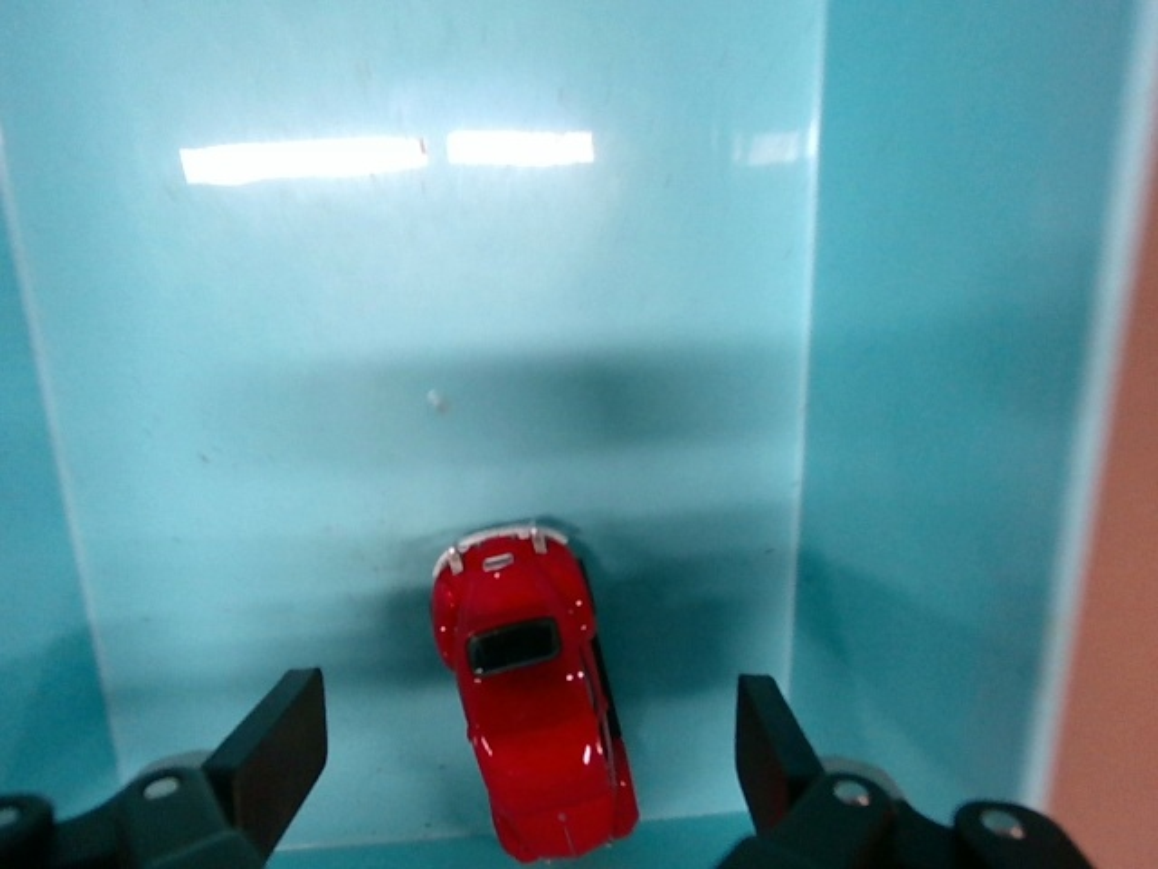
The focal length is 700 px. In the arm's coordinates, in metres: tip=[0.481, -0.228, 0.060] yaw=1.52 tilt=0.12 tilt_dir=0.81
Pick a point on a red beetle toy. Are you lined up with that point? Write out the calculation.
Red beetle toy: at (538, 743)
Going straight down, the gripper lands at: (534, 646)
Offset right in the image ≈ 0.000 m
Offset up in the image ≈ -0.028 m
Image right, in the arm's axes = (cos(yaw), sin(yaw)) = (cos(1.52), sin(1.52)) = (0.051, 0.999)
Image up, in the arm's axes = (-sin(yaw), cos(yaw)) = (-0.999, 0.051)
Move = offset right * image right + offset up * image up = 0.000 * (0.051, 0.999) + (-0.028) * (-0.999, 0.051) = (0.028, -0.001) m
Goal = tip + move = (0.481, -0.228) + (0.028, -0.001) = (0.509, -0.229) m
Distance to move = sqrt(0.028^2 + (-0.001)^2) = 0.028 m
Lined up (within 0.02 m)? 0.028 >= 0.02, so no
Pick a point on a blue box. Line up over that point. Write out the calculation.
Blue box: at (941, 364)
Going straight down, the gripper lands at: (534, 646)
Offset right in the image ≈ 0.091 m
Offset up in the image ≈ 0.075 m
Image right, in the arm's axes = (cos(yaw), sin(yaw)) = (cos(1.52), sin(1.52)) = (0.051, 0.999)
Image up, in the arm's axes = (-sin(yaw), cos(yaw)) = (-0.999, 0.051)
Move = offset right * image right + offset up * image up = 0.091 * (0.051, 0.999) + 0.075 * (-0.999, 0.051) = (-0.070, 0.095) m
Goal = tip + move = (0.481, -0.228) + (-0.070, 0.095) = (0.411, -0.133) m
Distance to move = sqrt((-0.070)^2 + 0.095^2) = 0.118 m
Lined up already (within 0.02 m)? 0.118 >= 0.02, so no
